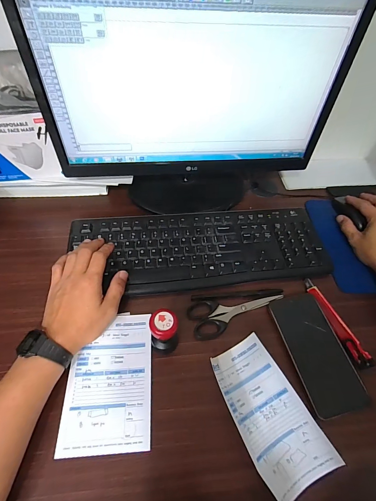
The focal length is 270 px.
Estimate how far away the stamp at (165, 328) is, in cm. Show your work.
Opposite edges: (164, 309), (164, 352)
True size parallel to the image plane ≈ 5.6 cm
Size in pixels = 352 - 309 = 43 px
Distance = focal length × true size / size in pixels = 270 × 5.6 / 43 = 35.2 cm
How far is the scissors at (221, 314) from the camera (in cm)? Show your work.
Opposite edges: (192, 302), (282, 297)
True size parallel to the image plane ≈ 13.7 cm
Size in pixels = √((282 - 192)² + (302 - 297)²) = 90 px
Distance = focal length × true size / size in pixels = 270 × 13.7 / 90 = 41.1 cm
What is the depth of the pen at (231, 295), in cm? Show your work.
Opposite edges: (190, 299), (283, 291)
True size parallel to the image plane ≈ 14.7 cm
Size in pixels = √((283 - 190)² + (299 - 291)²) = 93 px
Distance = focal length × true size / size in pixels = 270 × 14.7 / 93 = 42.7 cm
